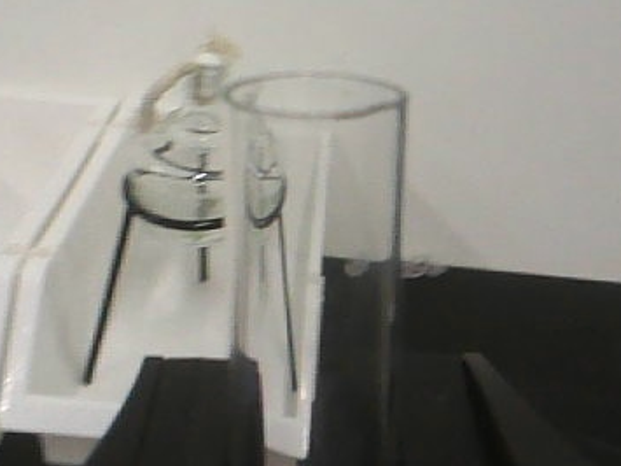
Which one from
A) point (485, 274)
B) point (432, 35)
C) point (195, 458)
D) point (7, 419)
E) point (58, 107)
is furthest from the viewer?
point (485, 274)

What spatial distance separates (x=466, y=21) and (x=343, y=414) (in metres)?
0.48

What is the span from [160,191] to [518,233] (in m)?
0.29

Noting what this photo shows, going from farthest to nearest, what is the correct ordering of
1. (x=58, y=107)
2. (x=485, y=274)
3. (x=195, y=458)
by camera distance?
(x=485, y=274), (x=58, y=107), (x=195, y=458)

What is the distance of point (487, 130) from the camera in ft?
1.93

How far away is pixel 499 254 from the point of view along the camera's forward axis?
64.7cm

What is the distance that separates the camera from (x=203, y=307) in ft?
1.96

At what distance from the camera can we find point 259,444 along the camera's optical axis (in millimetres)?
115

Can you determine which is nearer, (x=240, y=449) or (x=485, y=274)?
(x=240, y=449)

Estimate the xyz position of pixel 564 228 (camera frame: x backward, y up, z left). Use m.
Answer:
(-0.628, 0.003, -0.183)

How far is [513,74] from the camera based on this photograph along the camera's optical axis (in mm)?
563

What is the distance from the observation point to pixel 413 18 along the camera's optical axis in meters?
0.55

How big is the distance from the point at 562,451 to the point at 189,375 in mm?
48

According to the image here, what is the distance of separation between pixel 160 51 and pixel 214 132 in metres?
0.14

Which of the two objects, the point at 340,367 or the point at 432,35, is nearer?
the point at 340,367

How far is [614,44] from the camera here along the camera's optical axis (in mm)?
545

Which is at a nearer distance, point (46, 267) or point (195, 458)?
point (195, 458)

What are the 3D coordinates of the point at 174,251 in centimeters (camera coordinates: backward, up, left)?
(-62.9, -1.3, 9.8)

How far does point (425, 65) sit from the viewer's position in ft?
1.85

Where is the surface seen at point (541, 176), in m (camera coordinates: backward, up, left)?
(-0.605, 0.040, -0.161)

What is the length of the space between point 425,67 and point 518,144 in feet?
0.28

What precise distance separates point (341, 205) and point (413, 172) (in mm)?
503

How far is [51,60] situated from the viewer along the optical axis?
0.58m
